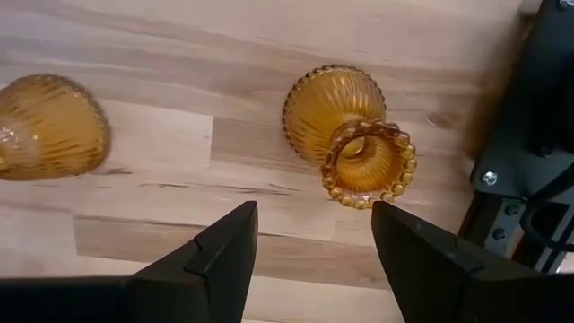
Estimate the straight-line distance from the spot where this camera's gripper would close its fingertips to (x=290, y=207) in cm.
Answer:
11.0

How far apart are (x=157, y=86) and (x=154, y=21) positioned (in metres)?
0.038

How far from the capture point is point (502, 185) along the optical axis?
189mm

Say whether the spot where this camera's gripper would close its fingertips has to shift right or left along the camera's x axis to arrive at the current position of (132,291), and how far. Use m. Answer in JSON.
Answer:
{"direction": "left", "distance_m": 0.030}

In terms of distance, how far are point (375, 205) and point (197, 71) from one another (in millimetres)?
137

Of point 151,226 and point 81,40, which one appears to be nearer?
point 81,40

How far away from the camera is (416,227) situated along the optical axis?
3.20 inches

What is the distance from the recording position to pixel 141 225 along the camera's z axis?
0.732ft

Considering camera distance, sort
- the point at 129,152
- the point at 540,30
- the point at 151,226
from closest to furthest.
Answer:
the point at 540,30
the point at 129,152
the point at 151,226

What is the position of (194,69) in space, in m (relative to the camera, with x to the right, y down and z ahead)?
(-0.062, -0.057, 0.180)

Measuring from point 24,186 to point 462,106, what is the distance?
310 millimetres

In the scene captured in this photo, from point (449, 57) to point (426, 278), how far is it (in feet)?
0.501

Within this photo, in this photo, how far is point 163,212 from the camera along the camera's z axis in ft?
0.716

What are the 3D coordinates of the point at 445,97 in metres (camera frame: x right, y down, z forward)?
(0.097, -0.041, 0.186)

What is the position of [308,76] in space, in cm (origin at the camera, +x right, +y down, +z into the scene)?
(0.8, -5.0, 17.1)

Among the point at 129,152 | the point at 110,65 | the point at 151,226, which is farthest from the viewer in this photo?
the point at 151,226

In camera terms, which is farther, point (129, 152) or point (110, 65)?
point (129, 152)

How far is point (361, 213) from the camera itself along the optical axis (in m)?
0.218

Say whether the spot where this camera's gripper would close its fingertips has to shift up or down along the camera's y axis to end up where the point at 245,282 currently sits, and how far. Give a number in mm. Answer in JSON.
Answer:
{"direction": "down", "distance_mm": 18}

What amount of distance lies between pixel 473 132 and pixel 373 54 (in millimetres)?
87

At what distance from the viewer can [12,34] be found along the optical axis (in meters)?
0.173

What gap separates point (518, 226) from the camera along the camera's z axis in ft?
0.669

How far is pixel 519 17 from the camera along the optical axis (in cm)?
16.9

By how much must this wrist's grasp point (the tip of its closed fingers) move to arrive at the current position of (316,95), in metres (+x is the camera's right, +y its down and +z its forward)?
(0.002, -0.055, 0.053)

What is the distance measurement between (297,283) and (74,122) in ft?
0.649

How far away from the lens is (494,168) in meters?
0.184

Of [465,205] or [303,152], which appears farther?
[465,205]
